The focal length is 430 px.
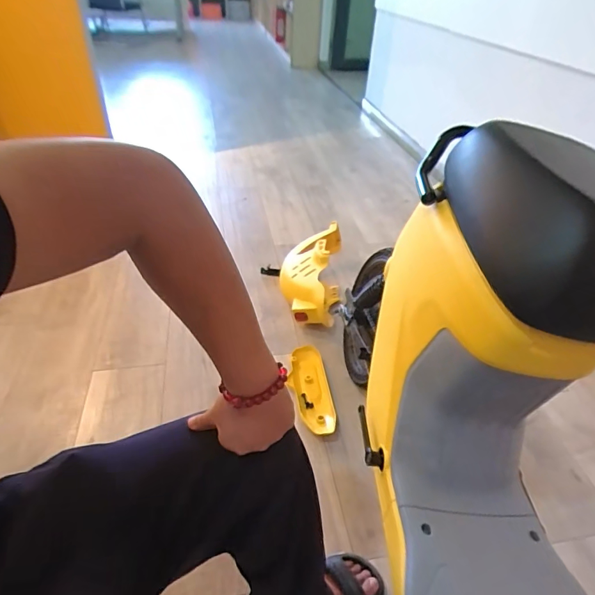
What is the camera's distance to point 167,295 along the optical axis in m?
0.388

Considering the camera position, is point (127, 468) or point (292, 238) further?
point (292, 238)

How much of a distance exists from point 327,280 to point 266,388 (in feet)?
3.662

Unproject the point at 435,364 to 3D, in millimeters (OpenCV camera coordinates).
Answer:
(207, 101, 648)

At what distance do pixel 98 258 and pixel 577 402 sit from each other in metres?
1.278

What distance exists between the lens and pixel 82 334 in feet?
4.262

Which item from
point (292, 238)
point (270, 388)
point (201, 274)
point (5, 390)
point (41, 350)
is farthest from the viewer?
point (292, 238)

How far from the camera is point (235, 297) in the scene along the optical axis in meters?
0.398

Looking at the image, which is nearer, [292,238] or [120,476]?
[120,476]

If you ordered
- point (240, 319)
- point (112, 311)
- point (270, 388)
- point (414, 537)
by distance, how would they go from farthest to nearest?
point (112, 311), point (414, 537), point (270, 388), point (240, 319)

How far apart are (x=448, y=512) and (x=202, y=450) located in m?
0.400

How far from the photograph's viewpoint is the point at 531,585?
60.5 cm

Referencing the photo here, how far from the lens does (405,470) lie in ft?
2.216

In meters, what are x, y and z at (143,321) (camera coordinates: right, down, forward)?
(-0.513, 0.080, 1.438)

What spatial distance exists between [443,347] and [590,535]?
668 mm

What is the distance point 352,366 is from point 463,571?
627mm

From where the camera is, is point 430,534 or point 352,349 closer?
point 430,534

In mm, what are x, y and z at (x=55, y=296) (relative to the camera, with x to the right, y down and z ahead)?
(-790, -3, 1411)

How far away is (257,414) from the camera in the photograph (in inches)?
18.65

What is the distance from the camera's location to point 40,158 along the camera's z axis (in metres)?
0.278

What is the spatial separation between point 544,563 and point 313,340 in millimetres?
824

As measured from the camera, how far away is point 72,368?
1.183 m

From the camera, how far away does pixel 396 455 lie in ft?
2.235
